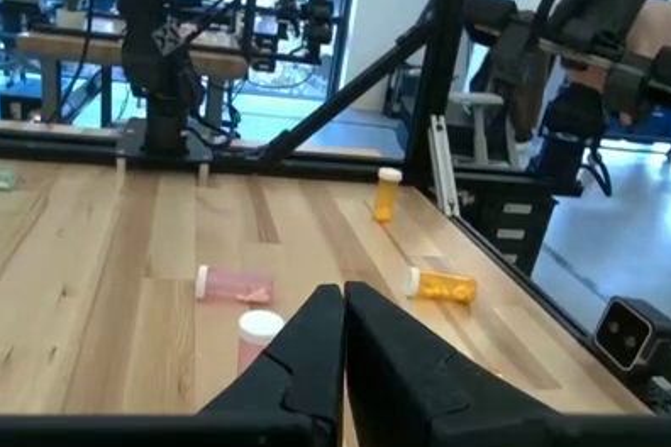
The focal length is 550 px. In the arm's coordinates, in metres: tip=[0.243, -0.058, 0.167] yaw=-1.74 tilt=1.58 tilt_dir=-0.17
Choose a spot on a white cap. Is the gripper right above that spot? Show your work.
White cap: pixel (260, 322)
Going straight down, the gripper lands: below the picture
Gap right in the picture ≈ -0.011 m
Gap up in the picture ≈ 0.185 m
Picture right, in the arm's axes = (cos(yaw), sin(yaw)) = (cos(-1.74), sin(-1.74)) = (-0.168, -0.986)
Picture up, in the arm's axes = (-sin(yaw), cos(yaw)) = (0.986, -0.168)
Move = gap right * picture right + gap up * picture up = -0.011 * (-0.168, -0.986) + 0.185 * (0.986, -0.168) = (0.184, -0.020) m
New position = tip + move = (0.243, -0.058) + (0.184, -0.020) = (0.427, -0.078) m
Length of the move = sqrt(0.184^2 + (-0.020)^2) = 0.185 m
Lined up (within 0.02 m)? 0.185 >= 0.02, so no
